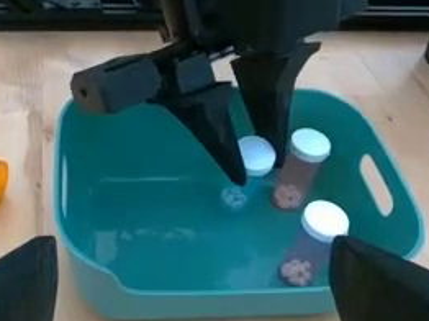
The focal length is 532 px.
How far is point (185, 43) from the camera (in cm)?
29.2
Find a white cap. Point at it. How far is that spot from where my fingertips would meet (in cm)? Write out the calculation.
Where the fingertips would meet: at (193, 255), depth ≈ 10.9 cm
White cap: at (252, 161), depth ≈ 32.6 cm
Forward = object depth − fingertip depth = 32.6 − 10.9 = 21.7 cm
Right of the fingertips ≈ 5.8 cm
Down from the fingertips ≈ -2.0 cm
Distance = √(forward² + right² + down²) = √(21.7² + 5.8² + (-2.0)²) = 22.6 cm
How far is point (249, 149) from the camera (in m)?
0.328
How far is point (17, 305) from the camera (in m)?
0.081
